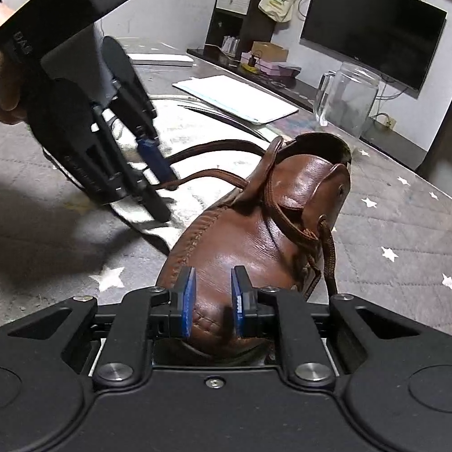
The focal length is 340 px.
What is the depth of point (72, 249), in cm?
23.8
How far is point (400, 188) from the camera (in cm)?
48.6
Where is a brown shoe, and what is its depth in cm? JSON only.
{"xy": [273, 226], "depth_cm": 21.7}
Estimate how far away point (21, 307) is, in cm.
18.3
